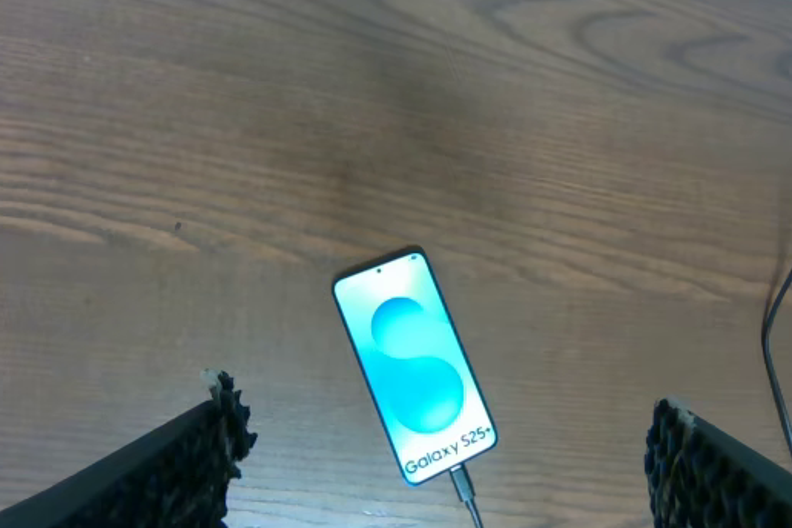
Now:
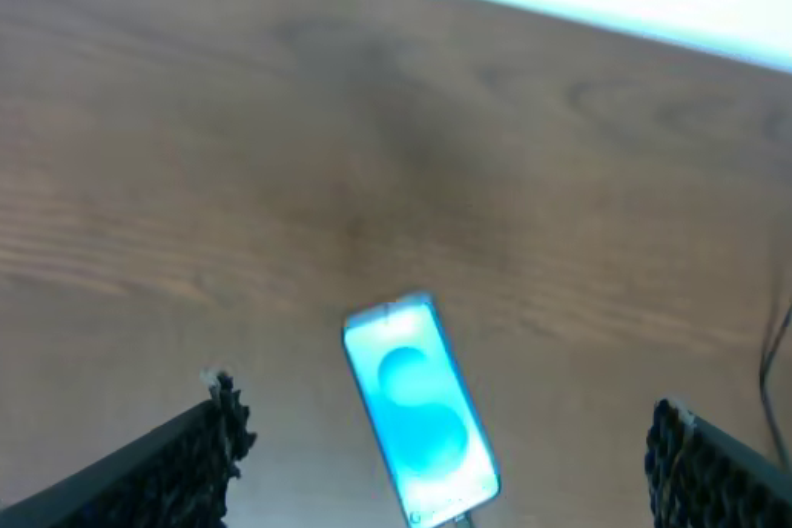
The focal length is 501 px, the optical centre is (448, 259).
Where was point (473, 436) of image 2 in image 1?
[470, 390]
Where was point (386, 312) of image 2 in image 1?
[379, 263]
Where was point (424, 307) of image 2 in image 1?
[419, 258]
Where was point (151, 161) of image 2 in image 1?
[121, 99]
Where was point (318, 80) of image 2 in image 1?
[301, 9]
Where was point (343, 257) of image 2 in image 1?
[331, 202]
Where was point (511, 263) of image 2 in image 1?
[510, 209]
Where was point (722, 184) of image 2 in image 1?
[733, 127]
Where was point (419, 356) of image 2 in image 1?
[414, 307]
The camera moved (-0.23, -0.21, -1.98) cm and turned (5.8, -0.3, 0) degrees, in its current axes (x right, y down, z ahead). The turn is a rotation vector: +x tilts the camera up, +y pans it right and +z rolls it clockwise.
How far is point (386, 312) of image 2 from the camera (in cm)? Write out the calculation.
Same point in image 1: (379, 263)
Lens distortion: small
With the camera's turn undone = (379, 263) rotated by (-5.8, 0.3, 0) degrees = (381, 314)
Shift in x = 381 - 386 = -5 px, too small to triangulate
Estimated depth: about 40.1 cm
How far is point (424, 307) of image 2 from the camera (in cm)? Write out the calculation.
Same point in image 1: (419, 258)
Lens distortion: small
With the camera's turn undone = (419, 258) rotated by (-5.8, 0.3, 0) degrees = (421, 309)
Shift in x = 421 - 424 = -3 px, too small to triangulate
Estimated depth: about 40.1 cm
